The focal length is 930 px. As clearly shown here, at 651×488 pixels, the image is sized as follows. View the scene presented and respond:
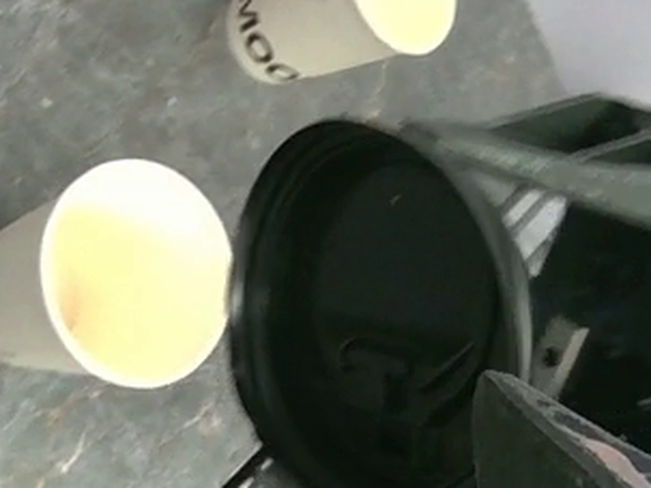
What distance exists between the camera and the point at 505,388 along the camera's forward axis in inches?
5.33

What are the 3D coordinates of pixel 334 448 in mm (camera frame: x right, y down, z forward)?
(1, 47, 214)

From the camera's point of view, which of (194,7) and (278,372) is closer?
(278,372)

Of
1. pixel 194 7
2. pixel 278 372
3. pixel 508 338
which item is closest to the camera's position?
pixel 508 338

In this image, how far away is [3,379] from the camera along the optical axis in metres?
0.422

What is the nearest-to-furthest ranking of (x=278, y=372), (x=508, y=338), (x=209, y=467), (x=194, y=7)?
(x=508, y=338) < (x=278, y=372) < (x=209, y=467) < (x=194, y=7)

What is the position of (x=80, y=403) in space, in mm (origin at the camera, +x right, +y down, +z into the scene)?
(-122, 79, 448)

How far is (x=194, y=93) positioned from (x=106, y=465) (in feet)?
0.702

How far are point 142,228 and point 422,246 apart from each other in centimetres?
22.5

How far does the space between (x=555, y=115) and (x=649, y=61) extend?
617 millimetres

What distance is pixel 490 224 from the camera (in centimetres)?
18.5

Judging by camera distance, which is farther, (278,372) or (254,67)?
(254,67)

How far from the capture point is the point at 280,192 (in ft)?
0.705

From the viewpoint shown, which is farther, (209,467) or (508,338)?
(209,467)

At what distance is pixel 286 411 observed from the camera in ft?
0.719

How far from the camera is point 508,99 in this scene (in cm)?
76.2

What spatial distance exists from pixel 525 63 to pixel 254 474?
43.4 cm

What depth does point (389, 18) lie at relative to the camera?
1.597 feet

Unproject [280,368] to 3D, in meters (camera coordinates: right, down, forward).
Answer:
(-0.011, 0.030, 0.220)

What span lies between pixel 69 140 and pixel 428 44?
0.197 m

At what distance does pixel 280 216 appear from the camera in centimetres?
21.6

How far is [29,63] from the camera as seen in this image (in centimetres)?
45.6

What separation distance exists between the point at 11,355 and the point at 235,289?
21.2 cm
